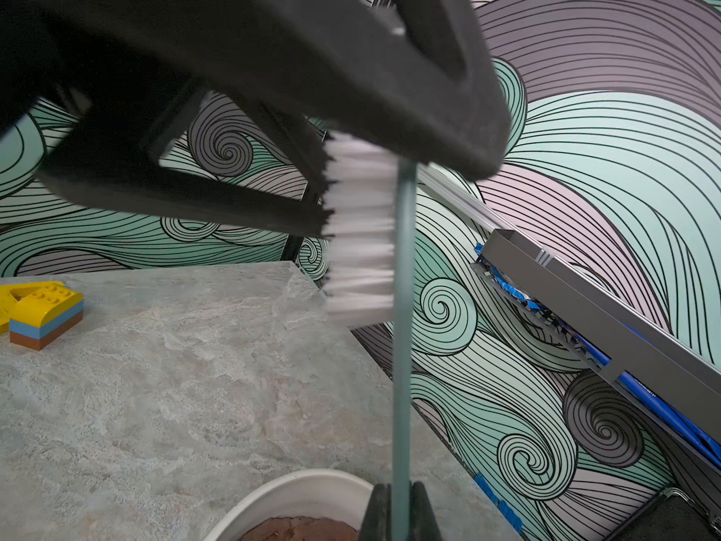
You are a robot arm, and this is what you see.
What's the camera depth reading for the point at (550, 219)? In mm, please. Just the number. 478
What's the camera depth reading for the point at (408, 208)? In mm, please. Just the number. 77
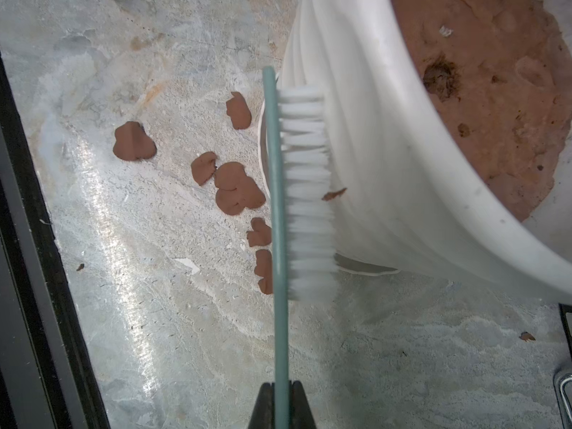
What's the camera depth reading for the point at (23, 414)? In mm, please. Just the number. 166
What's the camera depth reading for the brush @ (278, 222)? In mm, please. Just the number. 77
